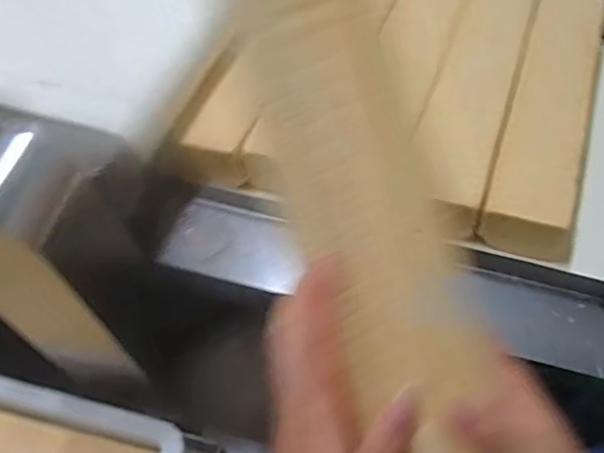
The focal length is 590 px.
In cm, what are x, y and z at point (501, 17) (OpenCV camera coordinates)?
(22.7, -23.5, 68.0)

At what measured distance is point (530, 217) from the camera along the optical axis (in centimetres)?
50.0

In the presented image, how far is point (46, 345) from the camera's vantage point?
0.581m

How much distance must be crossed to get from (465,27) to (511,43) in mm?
55

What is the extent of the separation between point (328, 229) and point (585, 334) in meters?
0.314

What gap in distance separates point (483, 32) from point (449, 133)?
6.42 inches

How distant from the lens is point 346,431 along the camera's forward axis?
27.1 cm

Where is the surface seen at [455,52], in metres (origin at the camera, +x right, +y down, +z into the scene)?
(0.168, -0.187, 0.652)

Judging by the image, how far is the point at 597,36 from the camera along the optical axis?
647 millimetres

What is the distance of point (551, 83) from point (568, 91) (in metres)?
0.022

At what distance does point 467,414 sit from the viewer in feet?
0.854

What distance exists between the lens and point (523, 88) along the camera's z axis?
603 millimetres

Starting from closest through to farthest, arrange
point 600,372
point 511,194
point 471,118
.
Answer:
point 600,372
point 511,194
point 471,118

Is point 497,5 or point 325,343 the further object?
point 497,5

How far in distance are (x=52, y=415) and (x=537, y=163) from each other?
1.766 ft

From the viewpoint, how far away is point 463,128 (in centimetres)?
57.9

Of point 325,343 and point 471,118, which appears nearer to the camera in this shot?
point 325,343

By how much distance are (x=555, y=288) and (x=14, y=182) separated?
0.437 m

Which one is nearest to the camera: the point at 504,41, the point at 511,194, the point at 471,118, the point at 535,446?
the point at 535,446

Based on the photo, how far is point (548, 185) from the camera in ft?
1.679

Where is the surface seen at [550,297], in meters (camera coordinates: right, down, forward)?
(0.223, 0.063, 0.505)

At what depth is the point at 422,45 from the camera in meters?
0.660
